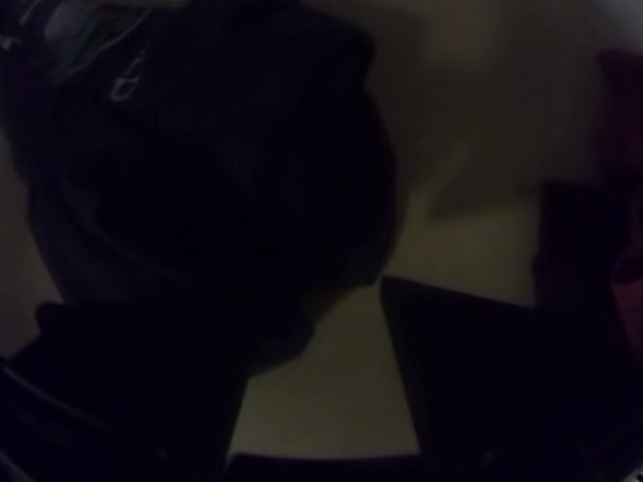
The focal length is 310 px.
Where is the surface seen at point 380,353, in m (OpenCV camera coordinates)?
(0.029, 0.058, 0.146)

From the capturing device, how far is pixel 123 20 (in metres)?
0.184

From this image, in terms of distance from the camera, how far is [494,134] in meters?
0.148

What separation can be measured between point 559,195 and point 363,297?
12.2 centimetres

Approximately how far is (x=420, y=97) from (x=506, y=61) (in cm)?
7.6

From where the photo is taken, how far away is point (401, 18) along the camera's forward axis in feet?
0.532

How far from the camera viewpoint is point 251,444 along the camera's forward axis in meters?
0.150

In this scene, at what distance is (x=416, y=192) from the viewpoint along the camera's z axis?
5.95 inches

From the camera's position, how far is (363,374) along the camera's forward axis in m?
0.147

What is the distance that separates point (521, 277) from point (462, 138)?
0.273 ft

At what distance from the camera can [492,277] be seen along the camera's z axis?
0.465ft

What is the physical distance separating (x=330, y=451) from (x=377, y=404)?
0.041 meters

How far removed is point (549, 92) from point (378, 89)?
121 mm

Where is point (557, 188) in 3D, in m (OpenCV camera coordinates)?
(0.131, -0.025, 0.132)

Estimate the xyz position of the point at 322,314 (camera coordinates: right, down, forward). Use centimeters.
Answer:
(0.1, 3.7, 15.2)

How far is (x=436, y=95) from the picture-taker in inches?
6.08

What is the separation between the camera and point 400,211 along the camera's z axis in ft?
0.496

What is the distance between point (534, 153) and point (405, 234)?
0.095m
